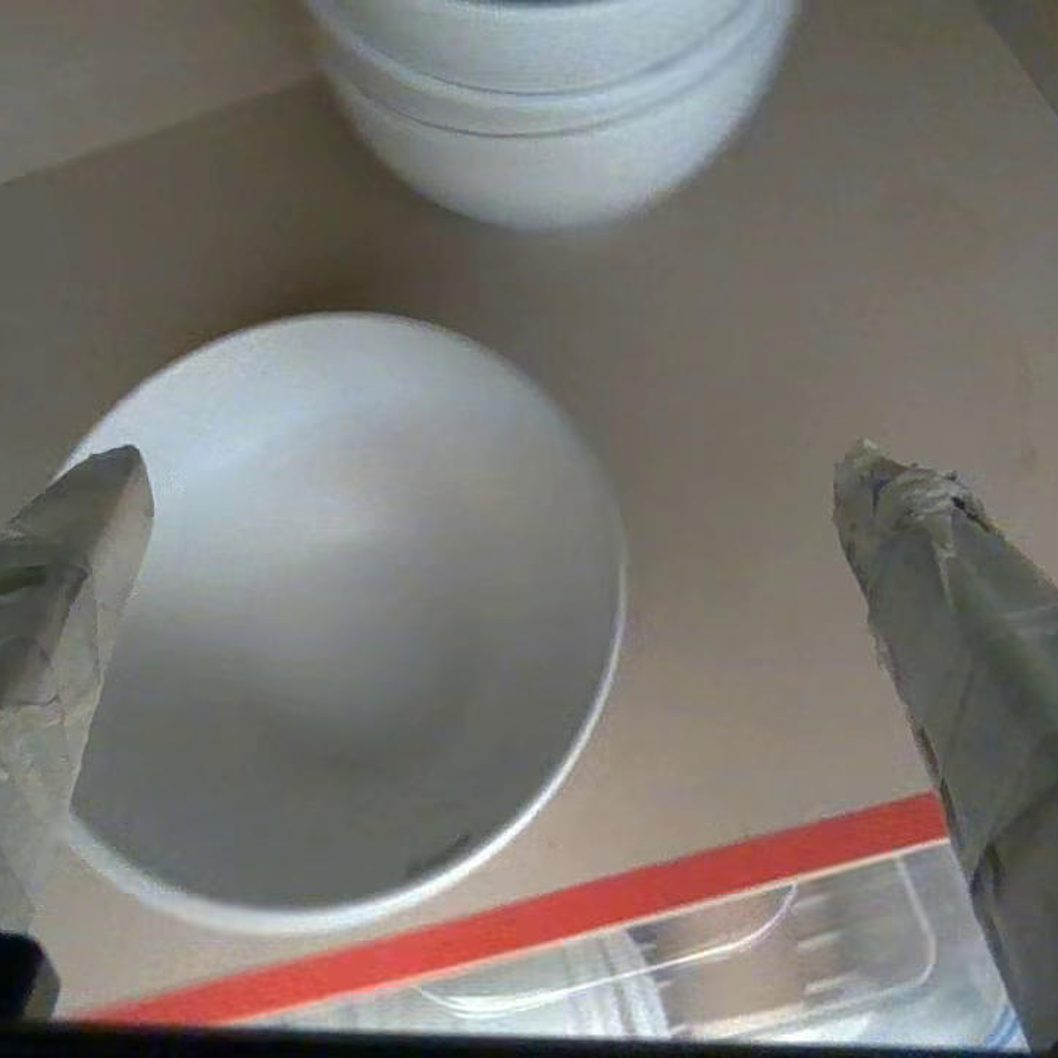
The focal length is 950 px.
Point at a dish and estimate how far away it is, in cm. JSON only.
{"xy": [348, 617], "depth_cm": 22.1}
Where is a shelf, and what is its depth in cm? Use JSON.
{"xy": [876, 384], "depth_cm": 23.1}
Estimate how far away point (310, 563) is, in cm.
21.9
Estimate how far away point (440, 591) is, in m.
0.216
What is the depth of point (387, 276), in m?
0.271
